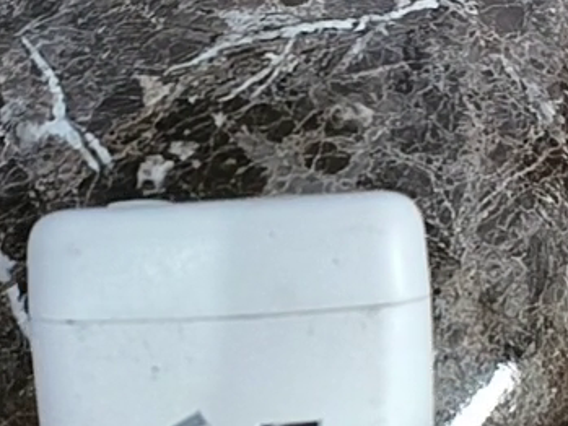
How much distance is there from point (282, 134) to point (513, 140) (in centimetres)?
11.7

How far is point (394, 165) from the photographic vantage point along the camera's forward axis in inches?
9.22

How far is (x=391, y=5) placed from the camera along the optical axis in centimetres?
26.3

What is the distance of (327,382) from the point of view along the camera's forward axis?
0.069 m

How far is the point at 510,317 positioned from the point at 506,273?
0.019 meters

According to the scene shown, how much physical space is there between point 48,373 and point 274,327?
0.100 ft

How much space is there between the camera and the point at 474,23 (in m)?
0.275

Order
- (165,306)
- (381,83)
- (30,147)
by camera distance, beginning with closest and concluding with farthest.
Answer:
1. (165,306)
2. (30,147)
3. (381,83)

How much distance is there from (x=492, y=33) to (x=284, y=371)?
0.862ft

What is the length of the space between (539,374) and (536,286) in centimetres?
3.9

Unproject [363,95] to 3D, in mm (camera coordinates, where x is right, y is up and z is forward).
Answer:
(36, 52, 241)

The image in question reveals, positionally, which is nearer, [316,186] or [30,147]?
[30,147]

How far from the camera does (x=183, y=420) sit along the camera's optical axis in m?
0.067

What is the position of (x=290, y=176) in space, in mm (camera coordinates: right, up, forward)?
(3, 14, 220)

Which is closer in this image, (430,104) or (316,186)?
(316,186)

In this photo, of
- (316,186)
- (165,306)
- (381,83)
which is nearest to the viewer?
(165,306)

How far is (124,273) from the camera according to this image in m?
0.068

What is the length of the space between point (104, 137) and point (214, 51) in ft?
0.199

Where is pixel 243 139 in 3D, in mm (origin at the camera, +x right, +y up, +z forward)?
(-16, 29, 220)

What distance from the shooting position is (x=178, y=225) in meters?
0.069

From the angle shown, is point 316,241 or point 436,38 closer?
point 316,241

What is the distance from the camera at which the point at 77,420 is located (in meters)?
0.067

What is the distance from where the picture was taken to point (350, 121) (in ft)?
0.771
